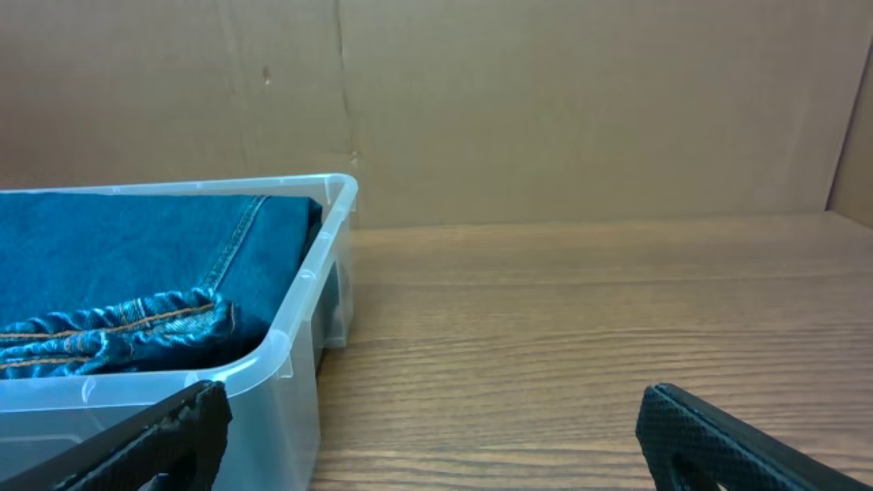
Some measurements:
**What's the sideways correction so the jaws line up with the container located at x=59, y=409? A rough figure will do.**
Left by 151 mm

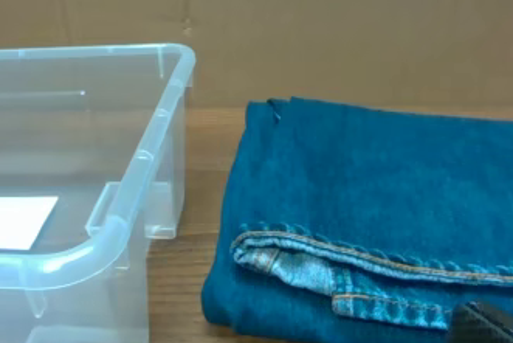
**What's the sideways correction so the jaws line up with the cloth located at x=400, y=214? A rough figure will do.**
Right by 126 mm

